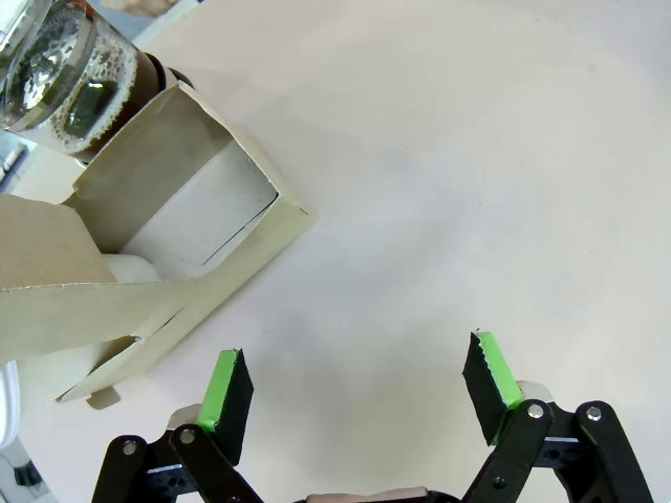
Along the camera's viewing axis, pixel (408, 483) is 22.4 cm out.
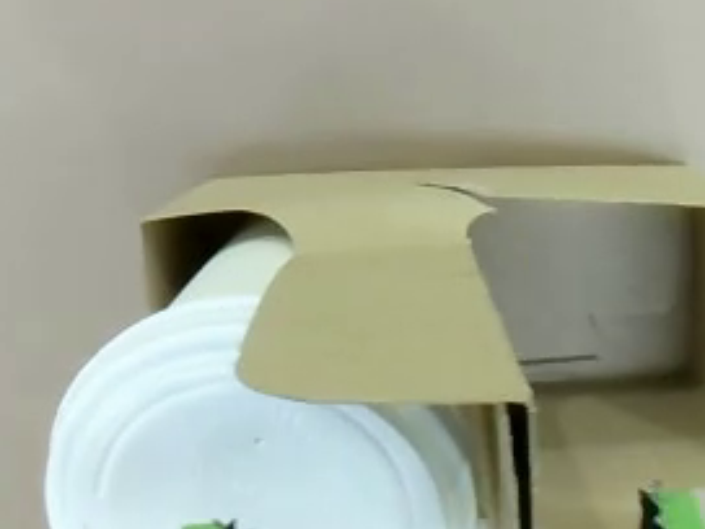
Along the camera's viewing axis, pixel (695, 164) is 33.4 cm out.
